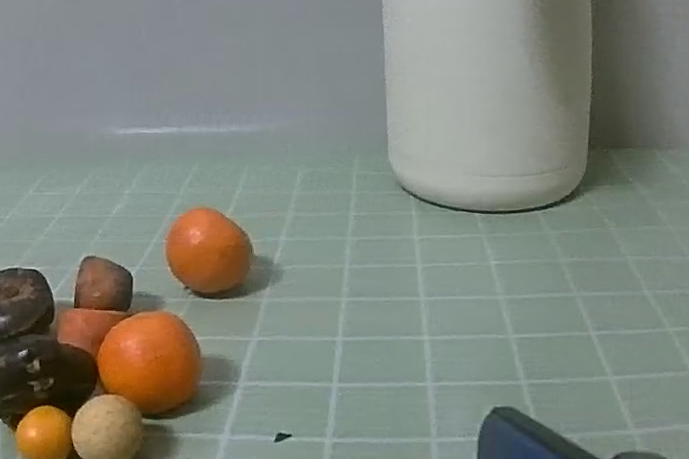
Between the tiny orange fruit seen at (205, 249) and the small tan round fruit seen at (105, 434), the tinier object in reality is the small tan round fruit.
To be horizontally centred in the photo, the small tan round fruit seen at (105, 434) would need to move right.
Considering only the image's vertical axis, the way the small tan round fruit seen at (105, 434) lies from the tiny orange fruit seen at (205, 249) is down.
